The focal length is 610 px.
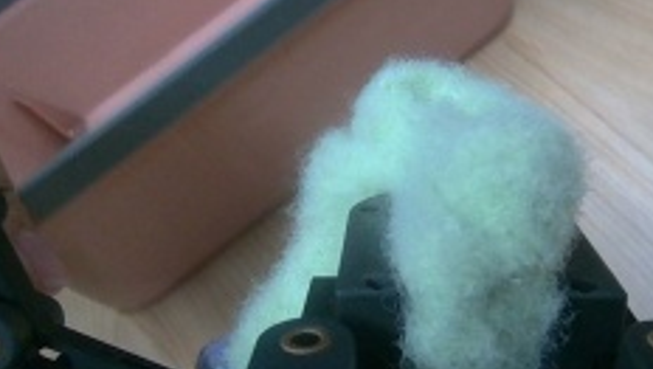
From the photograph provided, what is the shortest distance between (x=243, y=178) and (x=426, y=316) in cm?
19.7

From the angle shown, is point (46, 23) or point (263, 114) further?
point (46, 23)

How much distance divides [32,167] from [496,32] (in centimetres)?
26.3

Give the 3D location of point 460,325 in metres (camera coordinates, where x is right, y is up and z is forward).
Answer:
(0.017, -0.017, 0.074)

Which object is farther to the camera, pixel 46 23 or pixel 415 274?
pixel 46 23

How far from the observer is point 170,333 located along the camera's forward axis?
0.894 feet

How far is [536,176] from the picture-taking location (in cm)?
7.5

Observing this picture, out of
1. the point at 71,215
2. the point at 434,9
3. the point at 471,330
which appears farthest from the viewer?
the point at 434,9

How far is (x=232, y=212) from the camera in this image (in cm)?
27.4

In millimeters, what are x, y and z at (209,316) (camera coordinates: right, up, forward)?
(-50, -57, 268)

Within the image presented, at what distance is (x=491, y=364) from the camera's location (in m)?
0.075

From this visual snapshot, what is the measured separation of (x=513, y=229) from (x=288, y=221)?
0.211 metres

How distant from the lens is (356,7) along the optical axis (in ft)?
0.786

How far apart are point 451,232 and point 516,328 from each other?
15 millimetres

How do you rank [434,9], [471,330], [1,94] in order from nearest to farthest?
1. [471,330]
2. [434,9]
3. [1,94]

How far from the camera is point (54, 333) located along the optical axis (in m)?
0.090

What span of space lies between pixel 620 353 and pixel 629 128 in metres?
0.185

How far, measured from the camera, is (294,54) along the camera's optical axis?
0.239 metres

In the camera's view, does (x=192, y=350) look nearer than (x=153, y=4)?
Yes

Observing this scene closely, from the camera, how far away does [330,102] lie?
0.263 meters

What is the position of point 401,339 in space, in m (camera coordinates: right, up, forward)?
(0.010, -0.020, 0.077)

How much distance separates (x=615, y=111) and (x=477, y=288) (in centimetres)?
19.4

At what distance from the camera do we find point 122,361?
92 millimetres
